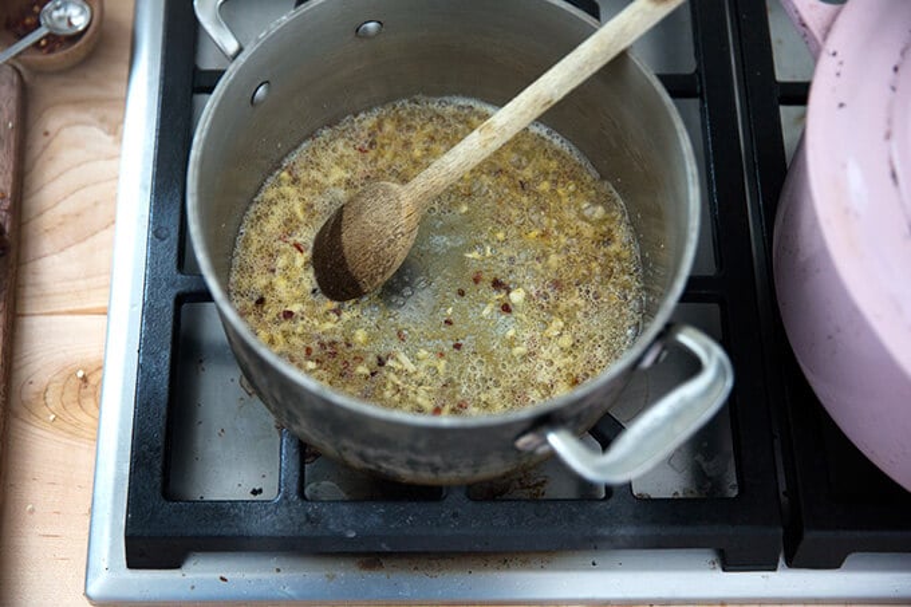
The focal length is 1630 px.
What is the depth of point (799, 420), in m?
0.843
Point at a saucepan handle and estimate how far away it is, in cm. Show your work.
Position in the image: (655, 418)
Edge pixels: (582, 476), (728, 359)
Size in pixels = sqrt((728 - 582)**2 + (476 - 359)**2) = 187 px
Physical size ~ 8.0 cm
Depth = focal length * physical size / size in pixels = 1630 * 8.0 / 187 = 69.7 cm
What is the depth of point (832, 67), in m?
0.752
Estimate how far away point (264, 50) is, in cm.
80.7
